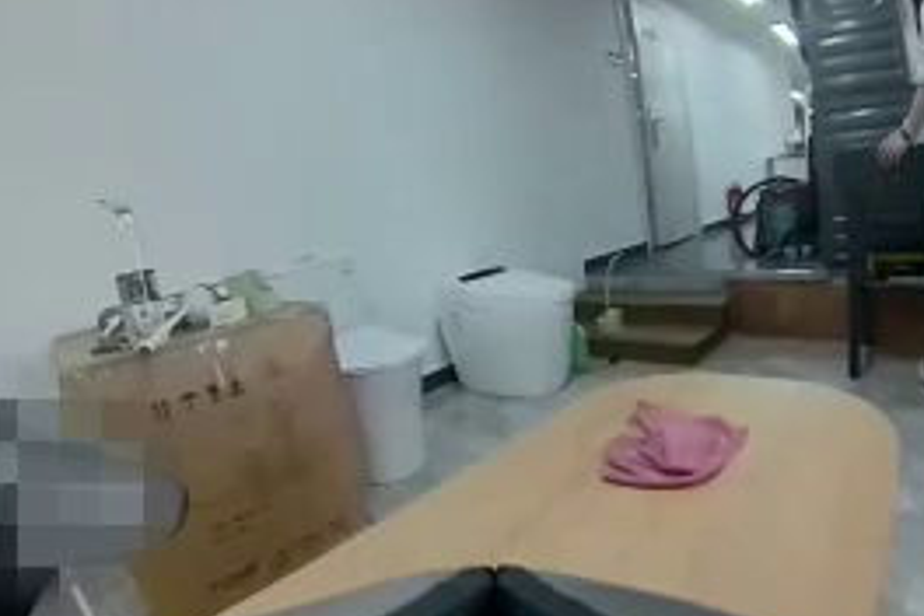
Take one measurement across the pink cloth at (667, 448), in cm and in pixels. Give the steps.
True span ≈ 15.8 cm
Edge pixels: (612, 441), (737, 457)
Apparent span = √((737 − 612)² + (457 − 441)²) = 126 px
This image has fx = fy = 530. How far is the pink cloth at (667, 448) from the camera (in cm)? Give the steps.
Depth = focal length × true span / apparent span = 530 × 15.8 / 126 = 66.5 cm
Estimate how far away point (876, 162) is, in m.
1.529
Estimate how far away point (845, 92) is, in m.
2.070
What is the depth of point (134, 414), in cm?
85.3
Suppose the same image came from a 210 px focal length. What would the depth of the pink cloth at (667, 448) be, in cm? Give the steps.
Depth = focal length × true span / apparent span = 210 × 15.8 / 126 = 26.3 cm
